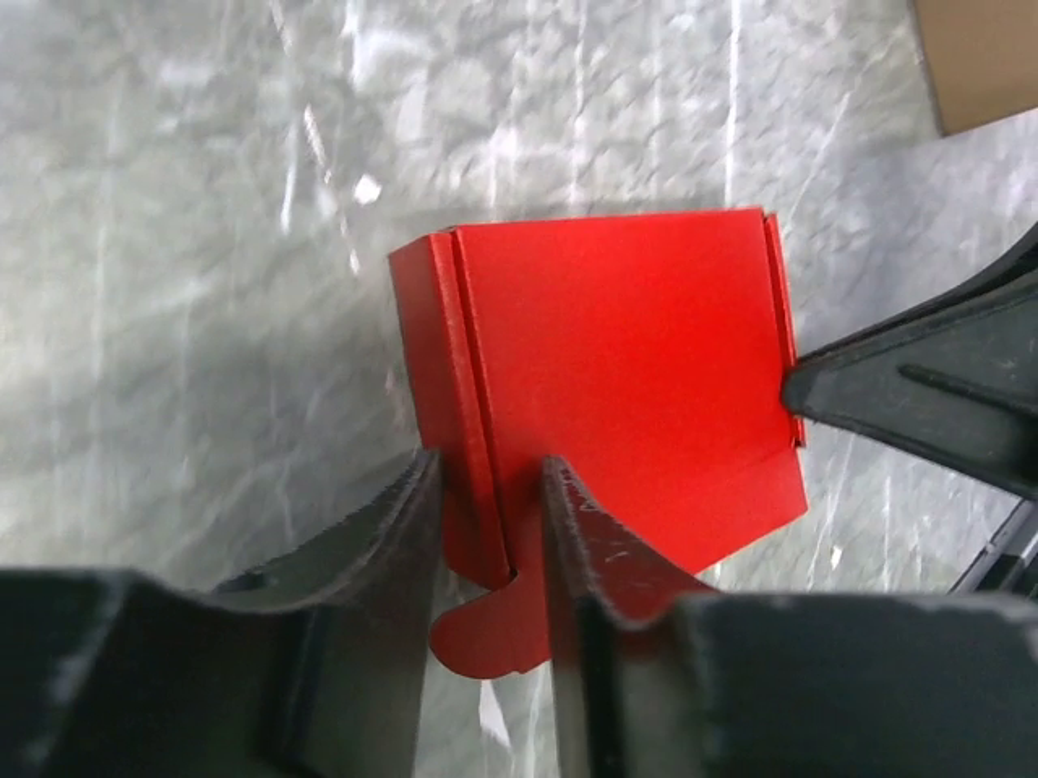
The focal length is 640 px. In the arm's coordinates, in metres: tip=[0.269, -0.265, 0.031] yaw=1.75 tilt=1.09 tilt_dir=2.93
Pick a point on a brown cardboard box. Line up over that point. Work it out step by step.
Brown cardboard box: pixel (978, 41)
Going straight down, the gripper lands at: (491, 468)
Offset right in the image ≈ 0.275 m
Offset up in the image ≈ 0.208 m
Image right, in the arm's axes = (cos(yaw), sin(yaw)) = (cos(1.75), sin(1.75)) = (-0.178, 0.984)
Image up, in the arm's axes = (-sin(yaw), cos(yaw)) = (-0.984, -0.178)
Move = offset right * image right + offset up * image up = 0.275 * (-0.178, 0.984) + 0.208 * (-0.984, -0.178) = (-0.254, 0.234) m
Goal = tip + move = (0.269, -0.265) + (-0.254, 0.234) = (0.015, -0.031) m
Distance to move = sqrt((-0.254)^2 + 0.234^2) = 0.345 m
Lined up to begin with (within 0.02 m)? 0.345 >= 0.02, so no
